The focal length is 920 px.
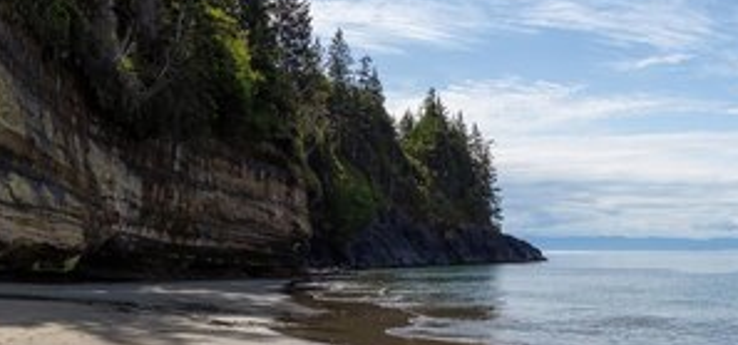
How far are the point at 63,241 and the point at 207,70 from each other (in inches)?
655

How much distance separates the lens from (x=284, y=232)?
52127mm

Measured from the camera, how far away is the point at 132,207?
3650 centimetres

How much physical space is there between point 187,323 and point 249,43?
3929cm

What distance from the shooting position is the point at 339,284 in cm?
4731

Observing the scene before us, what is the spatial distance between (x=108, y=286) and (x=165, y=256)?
30.8 feet

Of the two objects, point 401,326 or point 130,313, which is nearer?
point 130,313

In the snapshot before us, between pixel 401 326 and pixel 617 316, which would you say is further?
pixel 617 316

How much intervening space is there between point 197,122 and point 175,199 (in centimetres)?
357

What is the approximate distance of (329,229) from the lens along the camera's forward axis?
73784mm

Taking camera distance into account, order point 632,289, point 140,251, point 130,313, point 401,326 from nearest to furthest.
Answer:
point 130,313 → point 401,326 → point 140,251 → point 632,289

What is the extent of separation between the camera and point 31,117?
27.2m

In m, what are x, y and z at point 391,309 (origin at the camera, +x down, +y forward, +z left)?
(4.45, 29.72, -0.73)

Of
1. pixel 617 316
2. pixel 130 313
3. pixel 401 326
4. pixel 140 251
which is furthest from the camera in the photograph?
pixel 140 251

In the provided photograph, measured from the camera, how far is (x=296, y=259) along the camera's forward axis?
5461 centimetres

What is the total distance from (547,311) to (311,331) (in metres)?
15.9

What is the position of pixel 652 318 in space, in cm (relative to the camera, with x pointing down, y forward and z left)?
(492, 3047, -950)

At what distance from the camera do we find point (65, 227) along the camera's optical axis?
94.7 ft

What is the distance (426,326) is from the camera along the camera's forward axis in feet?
79.1

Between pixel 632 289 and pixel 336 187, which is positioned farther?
pixel 336 187

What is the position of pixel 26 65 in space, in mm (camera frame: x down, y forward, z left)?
(-3090, 27706, 10044)

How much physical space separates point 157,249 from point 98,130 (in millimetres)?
7169

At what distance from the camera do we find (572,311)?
34.2m
